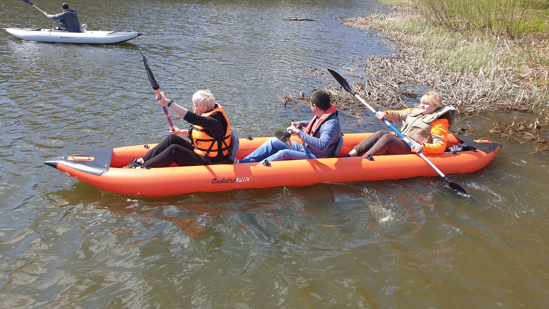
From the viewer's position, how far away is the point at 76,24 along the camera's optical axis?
449 inches

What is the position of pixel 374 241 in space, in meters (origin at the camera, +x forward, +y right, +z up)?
(3.67, 1.03, -0.90)

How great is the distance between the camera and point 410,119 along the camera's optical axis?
507 cm

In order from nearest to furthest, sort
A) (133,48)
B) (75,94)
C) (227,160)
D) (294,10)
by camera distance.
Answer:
(227,160) < (75,94) < (133,48) < (294,10)

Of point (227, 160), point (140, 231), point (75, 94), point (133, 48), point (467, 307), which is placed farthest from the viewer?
point (133, 48)

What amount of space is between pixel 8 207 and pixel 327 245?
345cm

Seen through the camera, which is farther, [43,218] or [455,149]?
[455,149]

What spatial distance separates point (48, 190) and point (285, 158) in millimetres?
2879

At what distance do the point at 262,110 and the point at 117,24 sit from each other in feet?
32.3

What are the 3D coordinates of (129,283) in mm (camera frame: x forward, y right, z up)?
(2947, -1208, -1075)

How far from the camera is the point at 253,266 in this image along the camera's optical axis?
10.6ft

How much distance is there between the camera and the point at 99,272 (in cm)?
305

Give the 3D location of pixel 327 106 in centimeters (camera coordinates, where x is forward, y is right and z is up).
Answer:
(426, 63, 58)

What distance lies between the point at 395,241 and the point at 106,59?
9395 mm

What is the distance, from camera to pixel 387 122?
5152 millimetres

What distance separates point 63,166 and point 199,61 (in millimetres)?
6762

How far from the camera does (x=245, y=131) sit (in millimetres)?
6254

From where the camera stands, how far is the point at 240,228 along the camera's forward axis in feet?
12.3

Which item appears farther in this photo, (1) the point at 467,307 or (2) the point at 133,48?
(2) the point at 133,48

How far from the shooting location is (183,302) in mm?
2809

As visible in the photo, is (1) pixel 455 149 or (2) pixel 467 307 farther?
(1) pixel 455 149

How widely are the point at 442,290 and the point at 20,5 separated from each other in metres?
18.7

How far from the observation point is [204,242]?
11.5 ft
